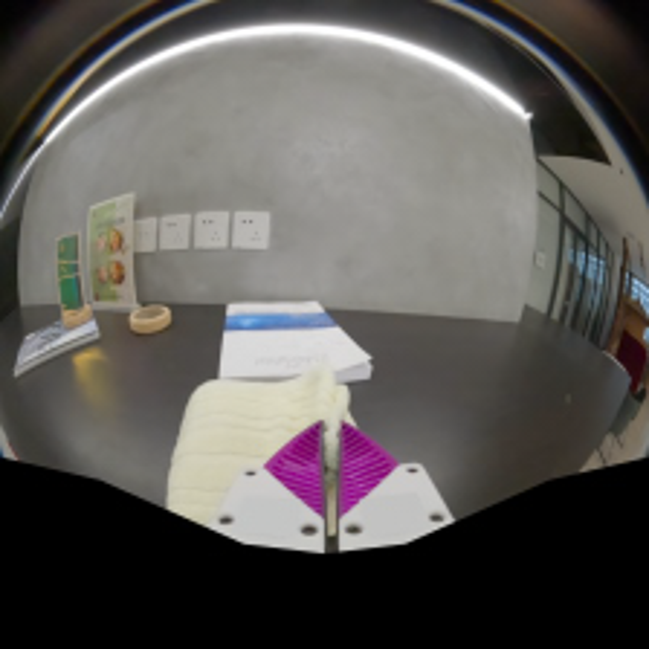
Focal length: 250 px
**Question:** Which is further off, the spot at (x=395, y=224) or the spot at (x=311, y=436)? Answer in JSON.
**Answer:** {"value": "spot at (x=395, y=224)"}

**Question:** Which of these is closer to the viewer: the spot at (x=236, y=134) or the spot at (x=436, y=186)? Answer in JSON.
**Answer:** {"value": "spot at (x=236, y=134)"}

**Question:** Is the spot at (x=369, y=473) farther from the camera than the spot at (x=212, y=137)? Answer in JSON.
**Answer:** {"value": false}

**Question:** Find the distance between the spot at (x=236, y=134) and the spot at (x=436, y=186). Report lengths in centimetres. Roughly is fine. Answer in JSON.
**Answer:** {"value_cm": 54}

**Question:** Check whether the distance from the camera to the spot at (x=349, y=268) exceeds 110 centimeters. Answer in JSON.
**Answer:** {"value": false}

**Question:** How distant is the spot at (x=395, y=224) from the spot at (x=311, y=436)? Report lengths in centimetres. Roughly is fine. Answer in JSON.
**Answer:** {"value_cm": 59}

